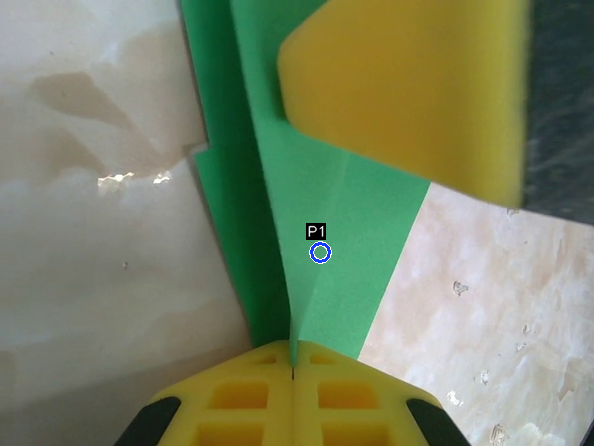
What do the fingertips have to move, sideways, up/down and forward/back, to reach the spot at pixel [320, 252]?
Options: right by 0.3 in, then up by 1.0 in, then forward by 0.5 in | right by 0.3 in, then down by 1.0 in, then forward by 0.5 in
right by 0.3 in, then up by 1.0 in, then forward by 0.5 in

